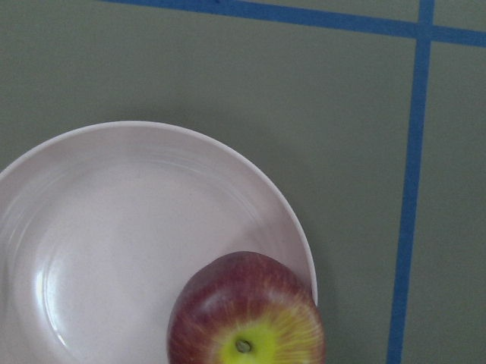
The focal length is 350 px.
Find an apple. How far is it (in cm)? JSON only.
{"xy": [244, 311], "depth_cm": 17.4}
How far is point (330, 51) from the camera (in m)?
0.224
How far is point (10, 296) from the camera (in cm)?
20.5
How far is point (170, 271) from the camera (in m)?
0.219
